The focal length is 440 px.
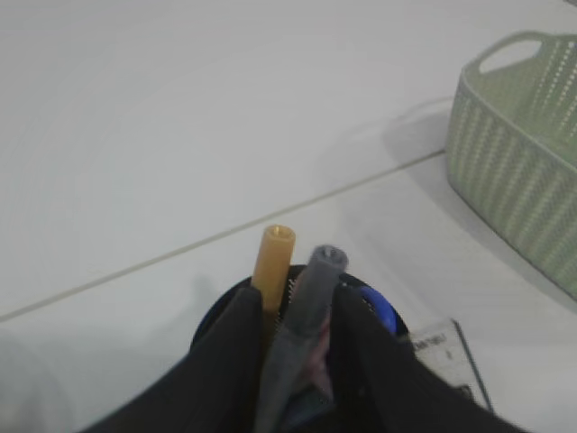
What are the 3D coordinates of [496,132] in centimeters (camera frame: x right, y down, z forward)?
(13.2, -4.4, 28.4)

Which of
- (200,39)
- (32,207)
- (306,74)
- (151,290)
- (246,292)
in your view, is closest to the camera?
(246,292)

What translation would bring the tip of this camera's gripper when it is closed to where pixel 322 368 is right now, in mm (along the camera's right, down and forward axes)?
(10, 28, 39)

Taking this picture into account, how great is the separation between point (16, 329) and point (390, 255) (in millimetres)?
243

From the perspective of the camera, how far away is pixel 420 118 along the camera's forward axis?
42.3 centimetres

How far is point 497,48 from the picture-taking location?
1.071ft

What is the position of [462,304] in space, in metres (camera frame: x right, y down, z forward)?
(0.112, 0.066, 0.288)

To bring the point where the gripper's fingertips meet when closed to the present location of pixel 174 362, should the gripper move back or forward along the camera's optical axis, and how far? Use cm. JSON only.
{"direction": "forward", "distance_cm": 13.8}

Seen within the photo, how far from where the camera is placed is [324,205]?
0.34 meters

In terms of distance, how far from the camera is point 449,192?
14.07 inches

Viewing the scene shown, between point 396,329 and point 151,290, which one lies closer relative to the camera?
point 396,329

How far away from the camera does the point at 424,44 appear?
522 millimetres

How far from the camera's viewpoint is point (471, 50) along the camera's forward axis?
51.4 cm

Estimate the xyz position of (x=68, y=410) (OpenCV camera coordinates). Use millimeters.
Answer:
(-119, 112, 240)

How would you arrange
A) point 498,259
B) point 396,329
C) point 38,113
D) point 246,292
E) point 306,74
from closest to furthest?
point 246,292
point 396,329
point 498,259
point 38,113
point 306,74

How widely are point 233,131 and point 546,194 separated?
254mm

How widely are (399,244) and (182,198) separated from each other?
0.552 feet

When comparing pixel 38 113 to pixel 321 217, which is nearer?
pixel 321 217

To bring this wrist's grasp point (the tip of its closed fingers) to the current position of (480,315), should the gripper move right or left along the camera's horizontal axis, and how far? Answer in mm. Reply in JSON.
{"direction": "right", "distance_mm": 119}

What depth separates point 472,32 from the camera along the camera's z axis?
0.54 m

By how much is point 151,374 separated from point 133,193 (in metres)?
0.15

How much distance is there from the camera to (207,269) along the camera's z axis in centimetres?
30.2

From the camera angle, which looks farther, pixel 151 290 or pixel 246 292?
pixel 151 290

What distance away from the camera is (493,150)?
0.956ft

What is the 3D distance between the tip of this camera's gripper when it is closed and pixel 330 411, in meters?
0.06

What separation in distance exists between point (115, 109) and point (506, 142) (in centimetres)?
33.7

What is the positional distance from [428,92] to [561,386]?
29.4 centimetres
